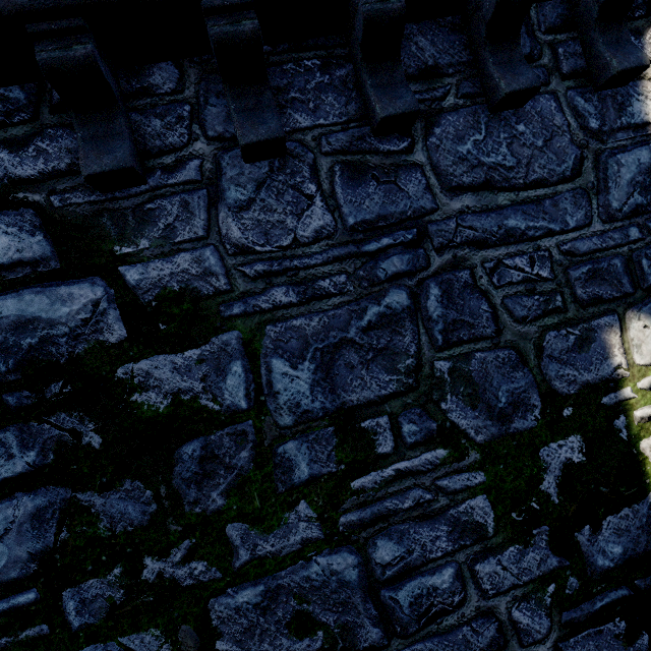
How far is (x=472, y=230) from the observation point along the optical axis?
256 centimetres

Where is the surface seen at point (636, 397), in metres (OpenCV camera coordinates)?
(2.55, 0.59, 2.67)

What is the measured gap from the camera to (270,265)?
235 centimetres

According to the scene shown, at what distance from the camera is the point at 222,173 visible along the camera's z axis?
2.34 metres

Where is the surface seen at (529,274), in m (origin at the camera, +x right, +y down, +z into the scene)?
(1.63, -0.41, 2.60)

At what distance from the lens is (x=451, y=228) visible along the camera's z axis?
254 centimetres

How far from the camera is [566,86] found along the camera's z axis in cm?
272

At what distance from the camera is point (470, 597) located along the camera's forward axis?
2.42m

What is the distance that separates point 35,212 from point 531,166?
3.69 meters

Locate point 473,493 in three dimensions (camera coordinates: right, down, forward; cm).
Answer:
(112, 127, 246)

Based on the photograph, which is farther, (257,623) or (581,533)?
(581,533)

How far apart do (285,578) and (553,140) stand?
3.95 meters

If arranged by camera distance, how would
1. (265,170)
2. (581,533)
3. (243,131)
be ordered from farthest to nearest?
(581,533), (265,170), (243,131)

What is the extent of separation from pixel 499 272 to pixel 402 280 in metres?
0.81

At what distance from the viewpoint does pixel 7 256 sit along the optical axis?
84.4 inches

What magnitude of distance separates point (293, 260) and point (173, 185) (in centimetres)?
99

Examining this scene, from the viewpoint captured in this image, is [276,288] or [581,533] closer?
[276,288]

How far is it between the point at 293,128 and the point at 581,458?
11.1 ft

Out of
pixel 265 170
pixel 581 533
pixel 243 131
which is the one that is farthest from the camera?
pixel 581 533

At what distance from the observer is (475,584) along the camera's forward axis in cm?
243

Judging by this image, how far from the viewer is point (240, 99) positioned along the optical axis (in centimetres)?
225

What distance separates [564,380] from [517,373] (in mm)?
409
